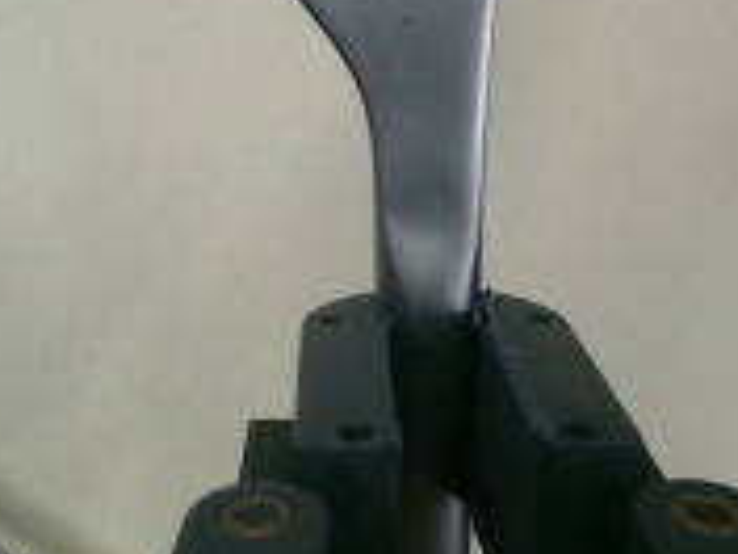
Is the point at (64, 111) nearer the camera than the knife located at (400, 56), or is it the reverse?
the knife located at (400, 56)
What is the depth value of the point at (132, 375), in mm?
roughly 179 mm
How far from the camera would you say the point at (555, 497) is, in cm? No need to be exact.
roughly 7 cm
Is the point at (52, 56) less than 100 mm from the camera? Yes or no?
no
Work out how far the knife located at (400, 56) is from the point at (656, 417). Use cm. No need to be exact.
roughly 15 cm
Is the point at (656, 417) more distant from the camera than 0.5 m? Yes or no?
no
